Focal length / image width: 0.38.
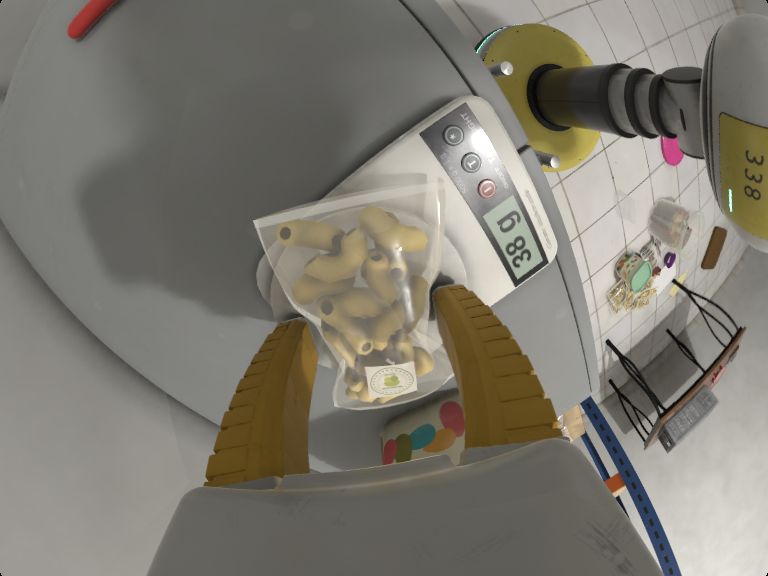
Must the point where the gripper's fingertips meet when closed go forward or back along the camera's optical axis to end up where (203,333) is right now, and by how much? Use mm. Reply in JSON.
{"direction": "forward", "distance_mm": 44}

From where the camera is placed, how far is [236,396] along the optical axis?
93mm

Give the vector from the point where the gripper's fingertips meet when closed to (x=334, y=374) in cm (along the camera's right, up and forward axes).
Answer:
(-3.8, -5.5, 8.1)

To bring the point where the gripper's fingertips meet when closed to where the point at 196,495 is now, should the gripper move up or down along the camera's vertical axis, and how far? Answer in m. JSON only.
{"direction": "down", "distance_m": 0.020}

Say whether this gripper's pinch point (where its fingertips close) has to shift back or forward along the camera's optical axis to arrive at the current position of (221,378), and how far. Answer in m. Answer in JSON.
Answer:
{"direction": "forward", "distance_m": 0.074}

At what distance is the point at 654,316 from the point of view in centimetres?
155.5

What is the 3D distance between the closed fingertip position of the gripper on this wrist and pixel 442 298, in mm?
44

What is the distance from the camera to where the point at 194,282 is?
0.606 feet

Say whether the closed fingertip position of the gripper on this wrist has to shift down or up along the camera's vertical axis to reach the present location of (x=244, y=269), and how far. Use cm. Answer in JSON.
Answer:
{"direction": "up", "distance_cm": 3.6}

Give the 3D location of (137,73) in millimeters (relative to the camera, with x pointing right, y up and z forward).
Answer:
(-159, 138, 98)

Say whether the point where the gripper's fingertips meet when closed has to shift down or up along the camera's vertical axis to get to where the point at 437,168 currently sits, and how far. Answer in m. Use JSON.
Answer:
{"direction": "up", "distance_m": 0.086}

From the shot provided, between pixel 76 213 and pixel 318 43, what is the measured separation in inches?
9.13

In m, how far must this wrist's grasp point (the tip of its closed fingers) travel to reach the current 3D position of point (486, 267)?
0.08

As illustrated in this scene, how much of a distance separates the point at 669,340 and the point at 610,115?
2.94 m

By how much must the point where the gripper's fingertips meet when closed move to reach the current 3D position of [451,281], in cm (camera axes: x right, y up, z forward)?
(4.6, 2.7, 0.1)

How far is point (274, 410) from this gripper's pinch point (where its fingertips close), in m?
0.09

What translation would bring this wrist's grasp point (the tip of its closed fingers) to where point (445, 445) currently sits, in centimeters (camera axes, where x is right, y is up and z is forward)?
(6.2, -12.0, 6.3)

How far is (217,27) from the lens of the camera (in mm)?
98

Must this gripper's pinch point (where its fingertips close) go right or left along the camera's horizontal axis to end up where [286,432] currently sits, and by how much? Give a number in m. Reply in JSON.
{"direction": "left", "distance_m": 0.025}

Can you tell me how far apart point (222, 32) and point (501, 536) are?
0.23 m
